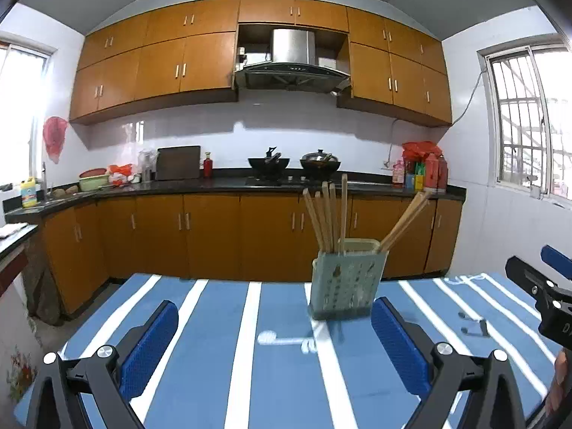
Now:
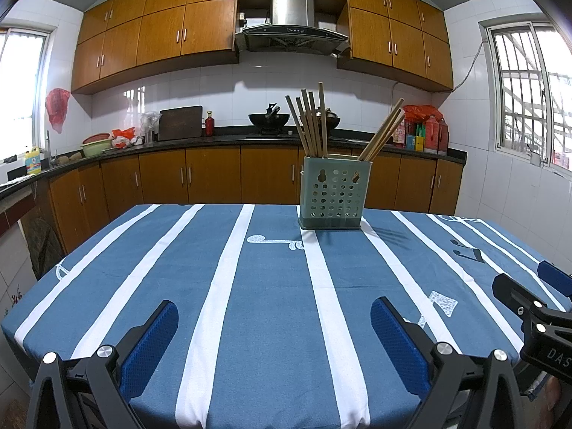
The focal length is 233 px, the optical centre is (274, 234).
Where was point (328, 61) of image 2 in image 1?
[328, 99]
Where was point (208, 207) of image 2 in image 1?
[212, 286]
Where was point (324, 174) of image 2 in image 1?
[339, 269]
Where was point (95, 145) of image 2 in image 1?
[91, 180]
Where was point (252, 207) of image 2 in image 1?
[258, 287]
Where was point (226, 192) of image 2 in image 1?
[225, 240]
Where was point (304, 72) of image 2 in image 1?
[304, 112]
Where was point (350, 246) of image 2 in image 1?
[362, 341]
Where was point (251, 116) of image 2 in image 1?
[251, 160]
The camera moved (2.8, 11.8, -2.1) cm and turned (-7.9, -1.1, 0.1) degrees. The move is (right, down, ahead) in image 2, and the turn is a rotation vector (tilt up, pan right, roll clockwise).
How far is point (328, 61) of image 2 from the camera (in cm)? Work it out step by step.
In image 1: (328, 99)
Lens distortion: too large to triangulate
Estimated depth ≈ 166.8 cm
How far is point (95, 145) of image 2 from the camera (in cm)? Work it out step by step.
In image 1: (91, 180)
Lens distortion: too large to triangulate
Estimated depth ≈ 153.0 cm
